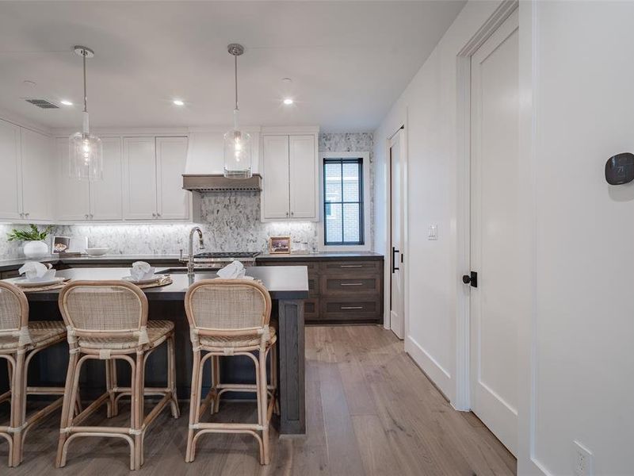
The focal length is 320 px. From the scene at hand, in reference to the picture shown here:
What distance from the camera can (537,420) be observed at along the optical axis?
4.78 ft

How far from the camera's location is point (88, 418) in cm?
208

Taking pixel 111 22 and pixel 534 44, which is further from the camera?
pixel 111 22

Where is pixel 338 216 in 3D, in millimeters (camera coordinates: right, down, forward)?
(302, -312, 4796)

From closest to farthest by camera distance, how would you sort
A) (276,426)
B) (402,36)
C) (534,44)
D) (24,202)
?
(534,44) → (276,426) → (402,36) → (24,202)

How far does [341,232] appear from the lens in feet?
15.8

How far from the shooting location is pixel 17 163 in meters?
3.79

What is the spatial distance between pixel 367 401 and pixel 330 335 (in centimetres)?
146

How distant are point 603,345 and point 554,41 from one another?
1158 millimetres

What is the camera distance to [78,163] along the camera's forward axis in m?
2.21

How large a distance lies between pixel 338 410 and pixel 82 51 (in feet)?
10.7

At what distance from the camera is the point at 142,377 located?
5.73ft

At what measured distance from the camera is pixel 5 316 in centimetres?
165

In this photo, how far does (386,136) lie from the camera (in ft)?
13.1

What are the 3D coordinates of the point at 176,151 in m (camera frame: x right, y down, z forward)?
(-1.94, -1.18, 4.35)

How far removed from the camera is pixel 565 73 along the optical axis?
1266mm

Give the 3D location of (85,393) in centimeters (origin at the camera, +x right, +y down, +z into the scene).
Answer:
(-170, 113, 230)

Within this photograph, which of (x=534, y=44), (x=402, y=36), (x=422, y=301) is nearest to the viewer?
(x=534, y=44)

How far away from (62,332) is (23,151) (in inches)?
131

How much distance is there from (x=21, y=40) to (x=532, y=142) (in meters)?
3.38

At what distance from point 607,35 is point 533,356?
1.25 meters

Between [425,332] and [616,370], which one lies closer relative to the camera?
[616,370]

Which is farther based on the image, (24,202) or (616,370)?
(24,202)
